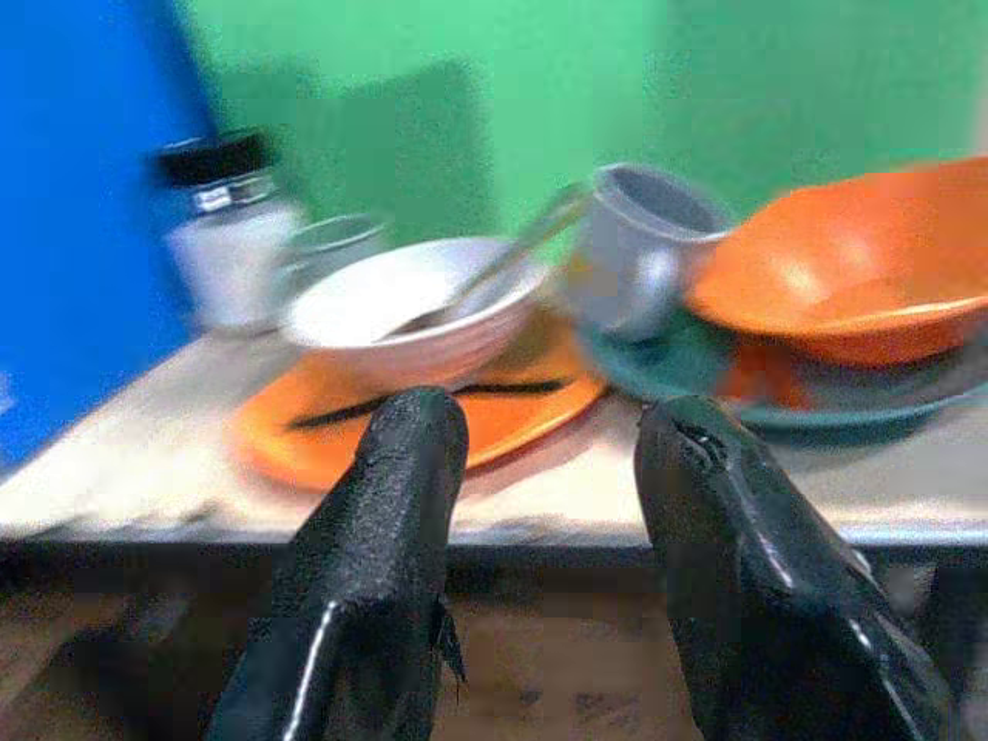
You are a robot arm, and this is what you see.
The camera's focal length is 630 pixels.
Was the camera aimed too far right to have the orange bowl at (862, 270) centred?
no
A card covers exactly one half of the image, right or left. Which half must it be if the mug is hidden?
right
